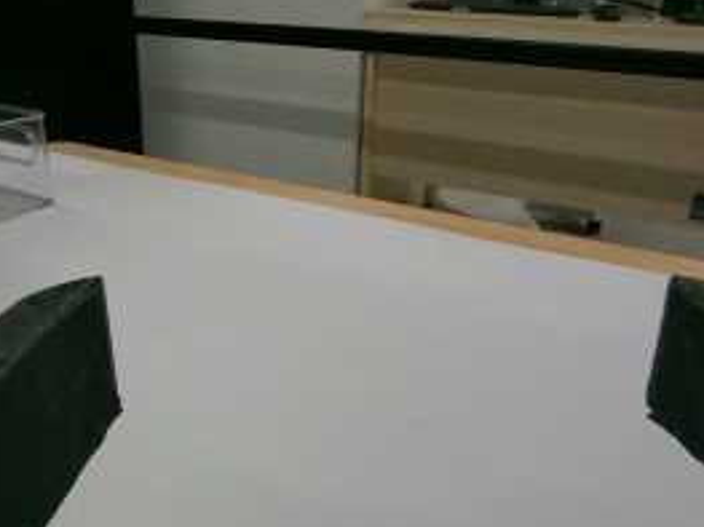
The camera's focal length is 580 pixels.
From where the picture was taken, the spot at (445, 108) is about 147 cm away.
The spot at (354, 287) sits 37 cm from the camera.
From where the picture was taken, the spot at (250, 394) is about 27 cm away.
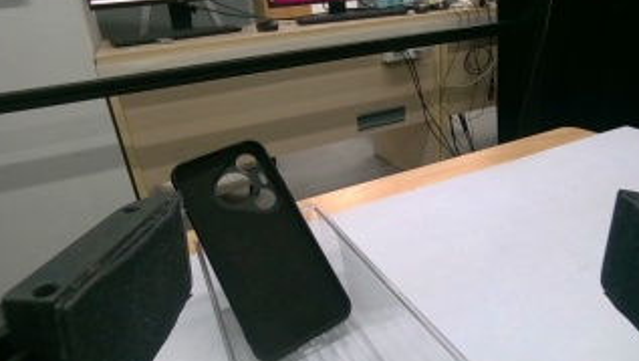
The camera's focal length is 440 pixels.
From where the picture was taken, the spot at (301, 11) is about 192 cm away.
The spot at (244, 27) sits 168 cm from the camera.
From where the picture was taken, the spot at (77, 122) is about 129 cm away.
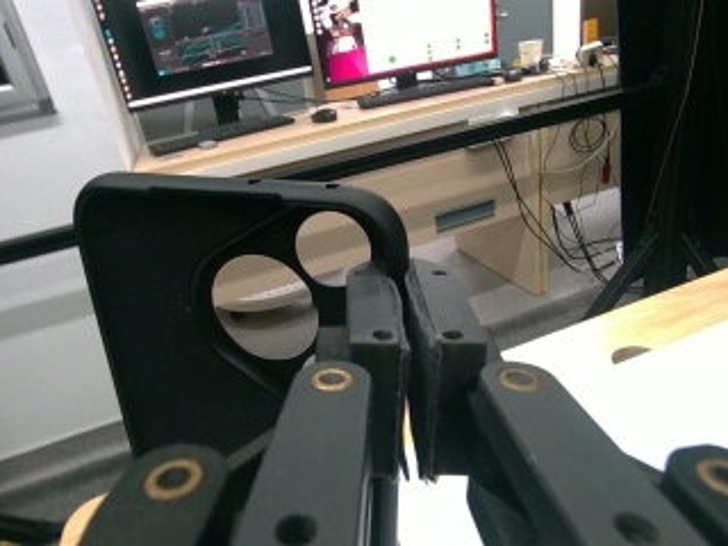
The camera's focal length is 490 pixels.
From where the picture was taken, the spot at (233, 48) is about 153 cm away.
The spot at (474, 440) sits 8 cm from the camera.
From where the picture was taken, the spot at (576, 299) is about 177 cm away.
